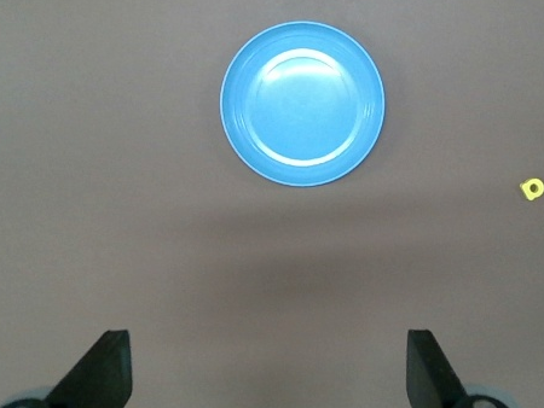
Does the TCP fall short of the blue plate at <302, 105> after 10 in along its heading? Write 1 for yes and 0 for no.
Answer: 1
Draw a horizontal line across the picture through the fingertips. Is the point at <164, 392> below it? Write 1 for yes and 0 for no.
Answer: 1.
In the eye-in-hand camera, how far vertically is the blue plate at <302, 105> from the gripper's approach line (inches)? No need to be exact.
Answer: Up: 4 in.
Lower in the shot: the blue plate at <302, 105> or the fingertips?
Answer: The fingertips.
